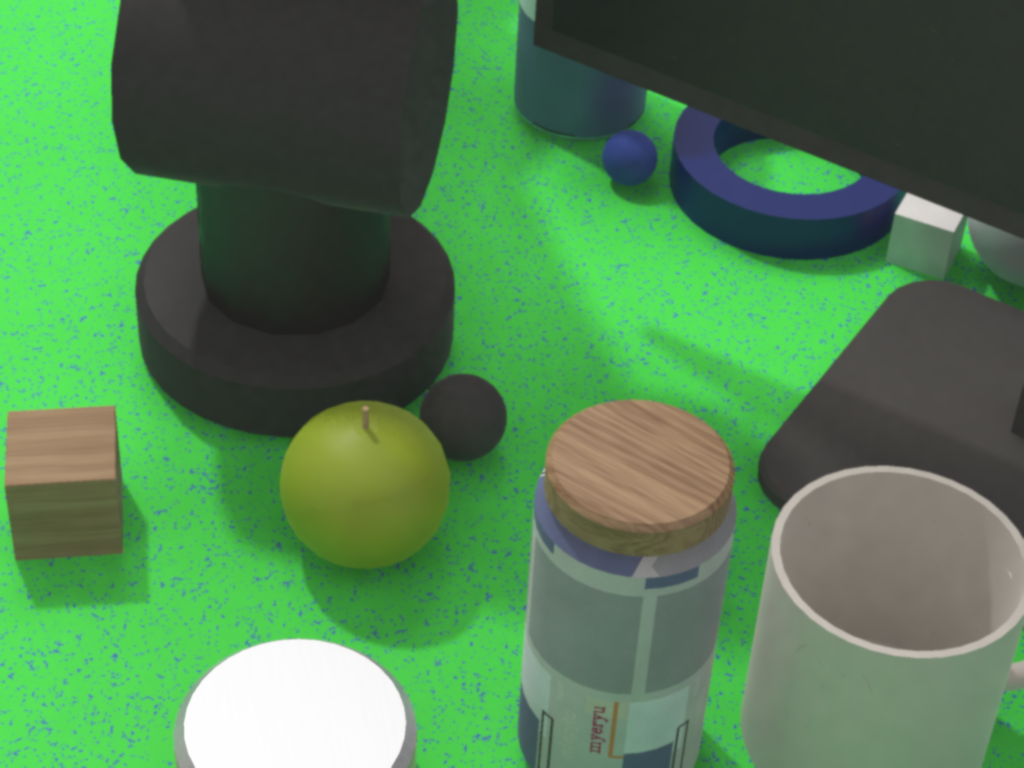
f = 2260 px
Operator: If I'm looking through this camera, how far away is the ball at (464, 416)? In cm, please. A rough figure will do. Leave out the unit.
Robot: 92
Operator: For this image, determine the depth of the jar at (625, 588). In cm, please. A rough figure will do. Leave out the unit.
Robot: 73
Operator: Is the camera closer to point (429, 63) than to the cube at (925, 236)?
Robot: yes
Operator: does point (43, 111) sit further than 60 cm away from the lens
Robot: yes
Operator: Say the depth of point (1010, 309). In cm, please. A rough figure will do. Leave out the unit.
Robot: 102
